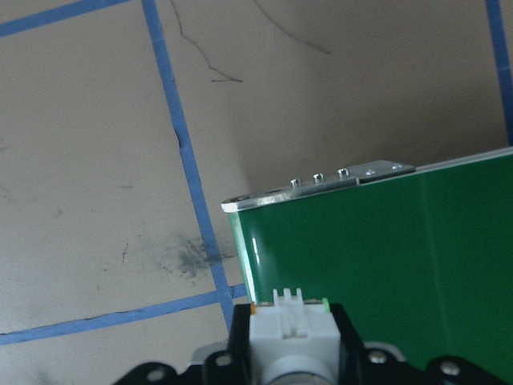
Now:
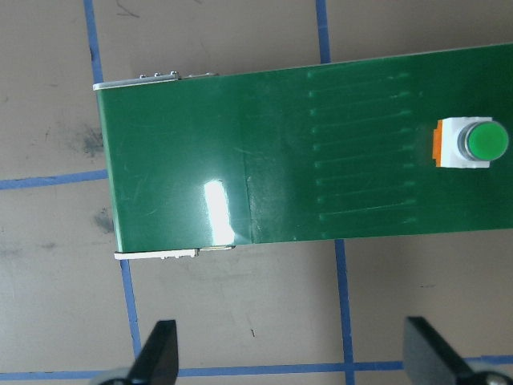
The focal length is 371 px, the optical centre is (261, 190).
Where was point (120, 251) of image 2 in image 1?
out of view
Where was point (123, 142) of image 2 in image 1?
[276, 280]
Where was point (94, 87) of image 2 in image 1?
[228, 208]
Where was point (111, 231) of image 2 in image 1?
hidden
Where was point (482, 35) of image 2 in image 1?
out of view
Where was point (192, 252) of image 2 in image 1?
out of view
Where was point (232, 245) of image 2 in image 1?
out of view
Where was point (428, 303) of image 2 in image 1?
out of view
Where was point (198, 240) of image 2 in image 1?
out of view
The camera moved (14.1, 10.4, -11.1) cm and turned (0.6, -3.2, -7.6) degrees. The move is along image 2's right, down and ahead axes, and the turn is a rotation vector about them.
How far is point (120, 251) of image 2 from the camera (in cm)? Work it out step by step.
Match in image 1: out of view, so can't triangulate
Depth ≈ 35.1 cm
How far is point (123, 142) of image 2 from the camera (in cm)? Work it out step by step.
Match in image 1: (276, 280)
Lens distortion: small
With the camera's turn undone = (276, 280) rotated by (-0.6, 3.2, 7.6) degrees = (284, 287)
Shift in x = 284 − 123 = 161 px
Pixels from centre = 284 − 261 = 23 px
Depth = (focal length × move right − pixels from centre × move ahead) ÷ shift = (371 × 14.1 − 23 × (-11.1)) ÷ 161 = (5231.1 − (-255.3)) ÷ 161 = 5486.4 ÷ 161 = 34.1 cm
